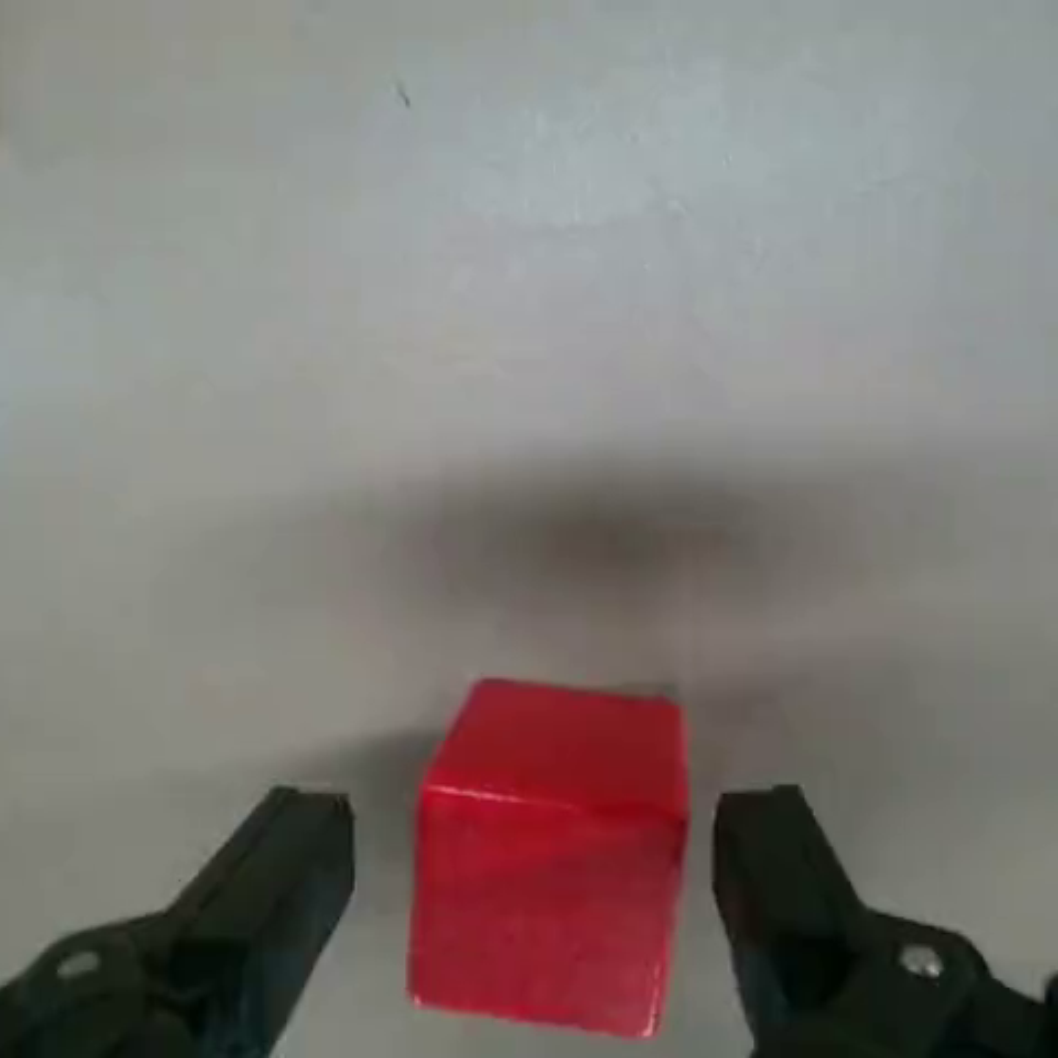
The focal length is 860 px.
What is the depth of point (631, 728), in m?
0.174
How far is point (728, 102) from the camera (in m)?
0.170
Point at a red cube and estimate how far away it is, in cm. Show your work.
Location: (554, 794)
Edge pixels: (416, 840), (679, 871)
Size in the image = √((679 - 416)² + (871 - 840)²) = 265 px
Real size ≈ 4.5 cm
Depth = focal length · real size / size in the image = 860 · 4.5 / 265 = 14.6 cm
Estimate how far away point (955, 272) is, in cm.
17.3
